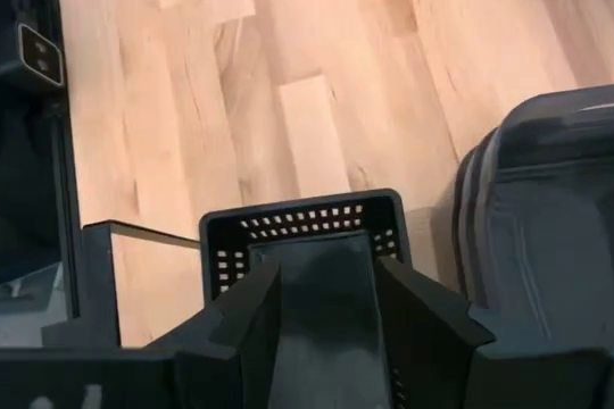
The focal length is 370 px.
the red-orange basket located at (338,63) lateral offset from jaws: Not found
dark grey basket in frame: Yes
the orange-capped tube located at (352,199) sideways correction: Not in view
